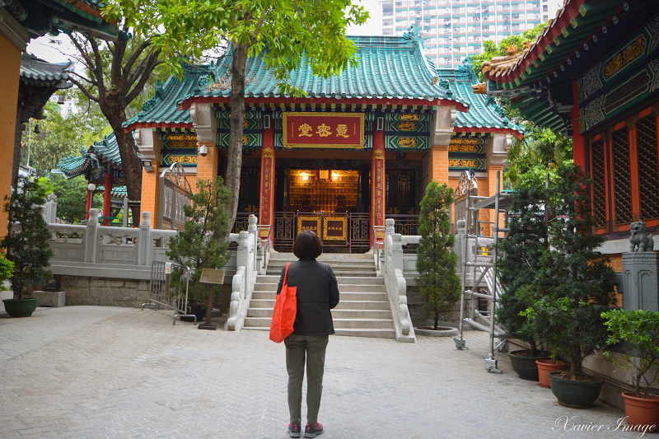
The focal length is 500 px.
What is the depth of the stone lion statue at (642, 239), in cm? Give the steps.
Edge pixels: (640, 220), (640, 252)
Physical span ≈ 30.8 cm
Span in the image = 252 - 220 = 32 px
Depth = focal length * physical span / span in the image = 500 * 30.8 / 32 = 481.2 cm
